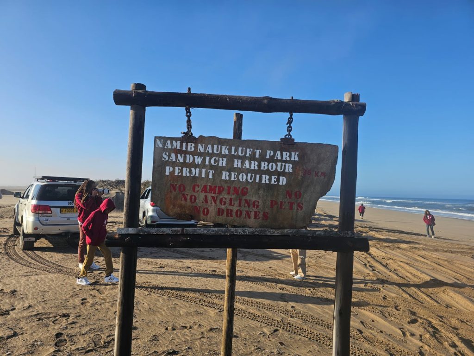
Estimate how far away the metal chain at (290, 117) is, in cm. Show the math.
Endpoints: (291, 96), (291, 140)
Physical span ≈ 40.4 cm
Span in the image = 140 − 96 = 44 px
Focal length ≈ 270 px
Distance = focal length × physical span ÷ span in the image = 270 × 40.4 ÷ 44 = 247.9 cm
